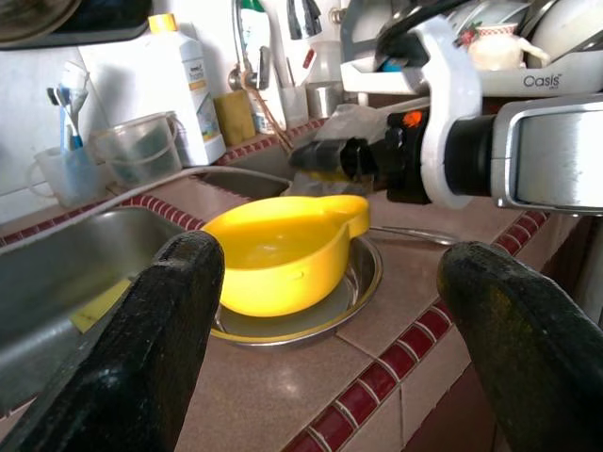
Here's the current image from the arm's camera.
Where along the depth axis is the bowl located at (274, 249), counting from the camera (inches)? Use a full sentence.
The bowl located at (274, 249) lies at roughly 12.0in from the camera.
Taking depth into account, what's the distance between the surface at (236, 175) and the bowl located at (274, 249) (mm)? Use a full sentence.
The Euclidean distance from the surface at (236, 175) to the bowl located at (274, 249) measures 388mm.
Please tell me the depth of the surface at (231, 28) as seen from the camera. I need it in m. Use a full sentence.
The range from the camera to the surface at (231, 28) is 0.702m.
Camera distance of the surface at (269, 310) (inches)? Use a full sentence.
The surface at (269, 310) appears at a camera distance of 9.4in.
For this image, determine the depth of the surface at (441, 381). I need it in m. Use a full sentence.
The surface at (441, 381) lies at roughly 0.266m from the camera.
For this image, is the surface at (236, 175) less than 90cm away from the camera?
Yes
